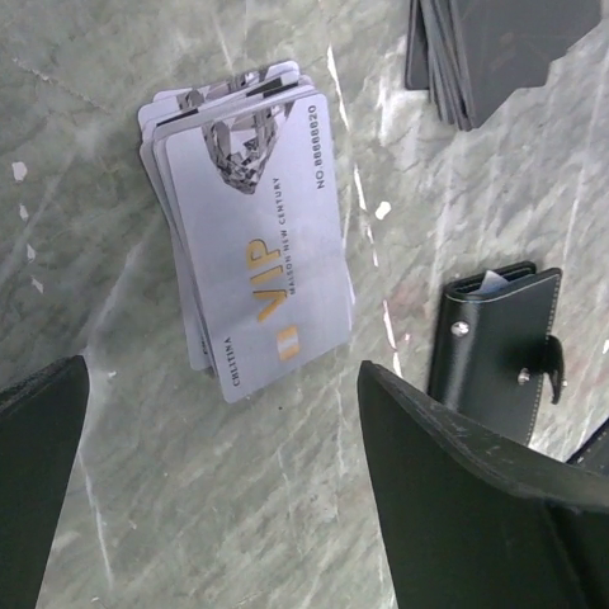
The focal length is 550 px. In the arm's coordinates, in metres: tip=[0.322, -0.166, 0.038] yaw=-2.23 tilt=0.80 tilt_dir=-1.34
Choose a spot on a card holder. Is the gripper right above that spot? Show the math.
Card holder: at (497, 352)
Spot straight below the gripper: (176, 340)
Offset right in the picture ~ 0.156 m
Offset up in the picture ~ -0.032 m
Picture right, in the arm's axes = (cos(yaw), sin(yaw)) = (cos(-2.23), sin(-2.23)) = (-0.612, -0.790)
Picture up, in the arm's axes = (-sin(yaw), cos(yaw)) = (0.790, -0.612)
Move = offset right * picture right + offset up * picture up = 0.156 * (-0.612, -0.790) + (-0.032) * (0.790, -0.612) = (-0.121, -0.104) m
New position = tip + move = (0.322, -0.166) + (-0.121, -0.104) = (0.201, -0.270) m
Length of the move = sqrt((-0.121)**2 + (-0.104)**2) = 0.160 m
Lined up (within 0.02 m)? 0.160 >= 0.02, so no
